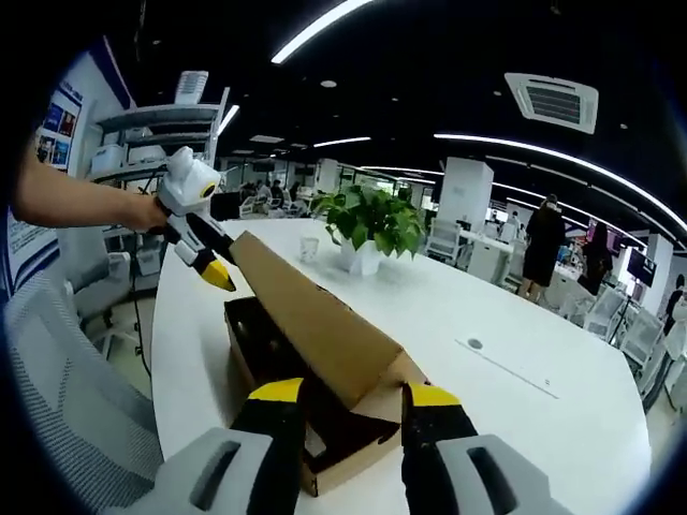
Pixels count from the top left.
Question: the surface at x=514, y=397 further from lens than the table seen at x=515, y=334
True or false?
Answer: false

Question: Estimate the distance between the camera and the potted plant seen at x=369, y=220.
Answer: roughly 654 millimeters

Question: From the camera's point of view, which is nearer: the surface at x=468, y=191 or the surface at x=496, y=305?
Answer: the surface at x=496, y=305

Question: Where along the depth axis is the surface at x=344, y=394, counting from the camera?
Answer: roughly 95 millimeters

Question: What's the distance from my viewpoint to the surface at x=477, y=422?
Answer: roughly 255 millimeters

Question: What's the range from the camera to the surface at x=462, y=280?
Answer: roughly 906 millimeters

Question: What's the depth to the surface at x=232, y=267?
Answer: roughly 668 millimeters

